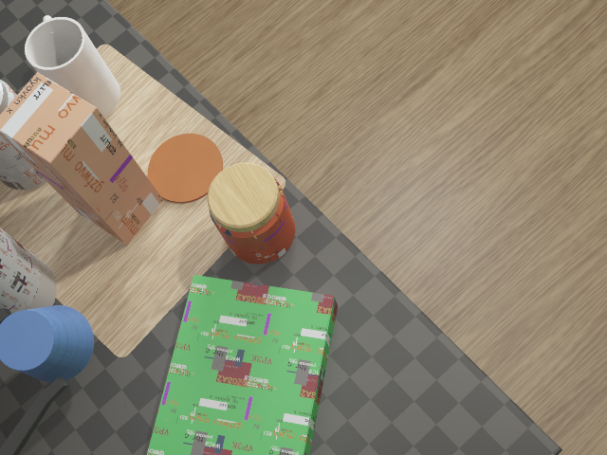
Input: Camera distance of the box at 80,156? Tell me briefly.
Output: About 29.1 inches.
Input: Depth-wise, the cup at 46,342 or the mug at 80,70: which comes first? Tell me briefly.
Output: The cup, it seems.
Input: The jar at 251,213 vs the surface at 21,182: is the first one nearer the camera? Answer yes or no.
Output: Yes.
Input: Compute the depth of the surface at 69,33 in camera coordinates. Tell me briefly.
Output: Looks like 35.8 inches.
